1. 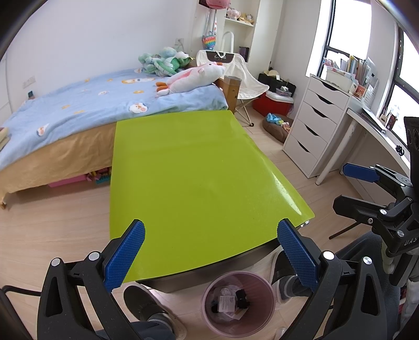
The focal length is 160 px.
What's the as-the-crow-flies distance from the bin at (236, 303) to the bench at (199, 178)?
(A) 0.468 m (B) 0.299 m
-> A
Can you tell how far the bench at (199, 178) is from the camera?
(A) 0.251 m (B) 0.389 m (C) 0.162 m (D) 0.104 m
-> B
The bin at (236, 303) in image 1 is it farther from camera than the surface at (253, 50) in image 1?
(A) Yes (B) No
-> B
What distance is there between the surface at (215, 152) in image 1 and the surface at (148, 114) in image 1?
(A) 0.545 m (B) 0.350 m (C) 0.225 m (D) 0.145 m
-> B
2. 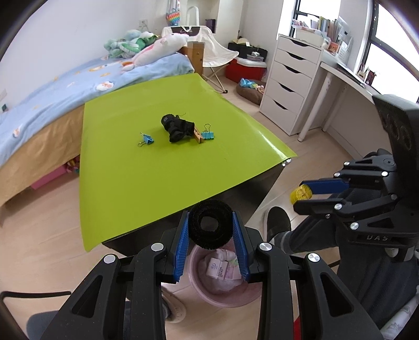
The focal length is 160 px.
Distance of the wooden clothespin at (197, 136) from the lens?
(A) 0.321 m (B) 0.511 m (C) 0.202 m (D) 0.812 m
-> A
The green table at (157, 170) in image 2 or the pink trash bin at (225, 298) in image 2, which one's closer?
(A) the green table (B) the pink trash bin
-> A
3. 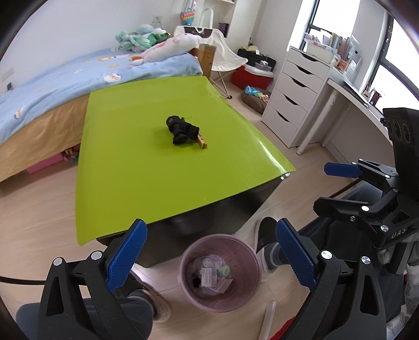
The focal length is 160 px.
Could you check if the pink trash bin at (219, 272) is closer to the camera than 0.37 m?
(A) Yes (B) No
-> B
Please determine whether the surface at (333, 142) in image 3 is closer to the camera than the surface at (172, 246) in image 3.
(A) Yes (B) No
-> B
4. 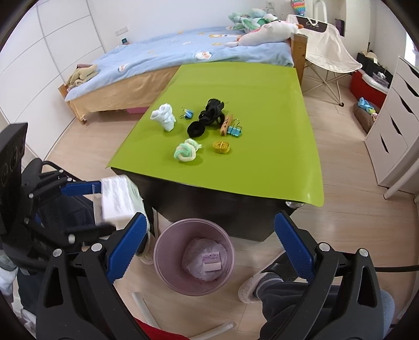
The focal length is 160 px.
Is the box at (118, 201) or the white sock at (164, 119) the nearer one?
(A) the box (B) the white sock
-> A
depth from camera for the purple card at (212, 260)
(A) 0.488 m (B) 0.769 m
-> A
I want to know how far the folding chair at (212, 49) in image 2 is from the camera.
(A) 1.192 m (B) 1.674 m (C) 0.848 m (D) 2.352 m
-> A
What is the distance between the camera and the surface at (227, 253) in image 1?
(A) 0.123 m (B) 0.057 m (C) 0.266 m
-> C
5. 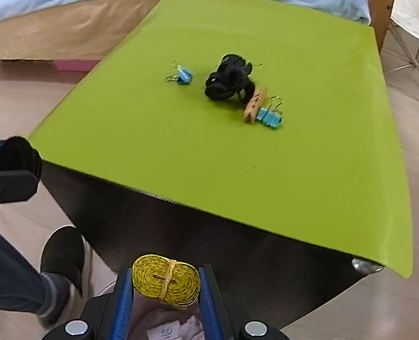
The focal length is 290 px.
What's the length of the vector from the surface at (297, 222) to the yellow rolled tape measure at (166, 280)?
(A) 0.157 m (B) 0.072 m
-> A
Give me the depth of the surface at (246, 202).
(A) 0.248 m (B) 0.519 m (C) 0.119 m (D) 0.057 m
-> A
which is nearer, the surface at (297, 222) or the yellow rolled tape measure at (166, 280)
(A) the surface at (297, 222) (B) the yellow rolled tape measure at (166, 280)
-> B
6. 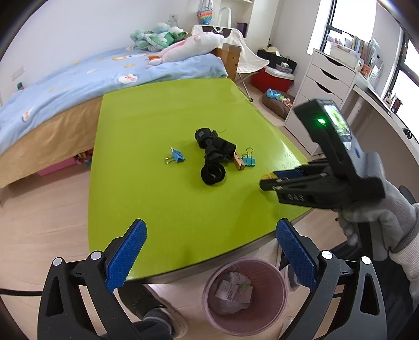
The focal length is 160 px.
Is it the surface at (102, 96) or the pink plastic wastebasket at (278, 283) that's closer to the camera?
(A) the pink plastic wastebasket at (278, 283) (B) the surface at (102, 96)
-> A
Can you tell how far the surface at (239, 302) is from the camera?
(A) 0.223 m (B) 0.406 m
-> B
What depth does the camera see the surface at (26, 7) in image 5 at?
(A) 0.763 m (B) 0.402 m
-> A
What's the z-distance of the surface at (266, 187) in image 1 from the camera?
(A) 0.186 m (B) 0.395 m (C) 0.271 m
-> B
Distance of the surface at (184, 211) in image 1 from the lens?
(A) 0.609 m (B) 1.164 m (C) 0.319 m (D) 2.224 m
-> C
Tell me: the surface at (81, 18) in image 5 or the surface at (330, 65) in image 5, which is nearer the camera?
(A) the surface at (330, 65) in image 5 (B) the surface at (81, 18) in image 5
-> A
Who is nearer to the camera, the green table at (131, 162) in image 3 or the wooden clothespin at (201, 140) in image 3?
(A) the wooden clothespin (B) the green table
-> B
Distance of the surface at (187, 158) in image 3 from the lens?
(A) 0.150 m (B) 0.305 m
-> B
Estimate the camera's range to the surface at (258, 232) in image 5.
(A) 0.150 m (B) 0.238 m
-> B
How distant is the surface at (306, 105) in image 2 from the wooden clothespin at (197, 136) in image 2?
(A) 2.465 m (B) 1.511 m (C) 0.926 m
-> C
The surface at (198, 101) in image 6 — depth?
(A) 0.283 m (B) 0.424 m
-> B
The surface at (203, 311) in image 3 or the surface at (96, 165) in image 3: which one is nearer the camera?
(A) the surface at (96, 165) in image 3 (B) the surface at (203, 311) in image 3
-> A
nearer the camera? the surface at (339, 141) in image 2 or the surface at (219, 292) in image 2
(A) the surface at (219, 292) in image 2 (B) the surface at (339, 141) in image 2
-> A
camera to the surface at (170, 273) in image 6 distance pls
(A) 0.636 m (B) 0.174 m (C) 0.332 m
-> B
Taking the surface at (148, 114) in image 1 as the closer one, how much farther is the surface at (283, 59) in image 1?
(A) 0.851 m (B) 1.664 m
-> A
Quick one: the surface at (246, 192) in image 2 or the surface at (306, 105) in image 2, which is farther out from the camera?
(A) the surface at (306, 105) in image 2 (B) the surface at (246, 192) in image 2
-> A
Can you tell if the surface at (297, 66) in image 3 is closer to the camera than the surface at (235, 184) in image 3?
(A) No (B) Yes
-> A
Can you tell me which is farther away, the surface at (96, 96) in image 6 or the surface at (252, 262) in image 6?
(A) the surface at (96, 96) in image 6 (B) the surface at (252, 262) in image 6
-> A
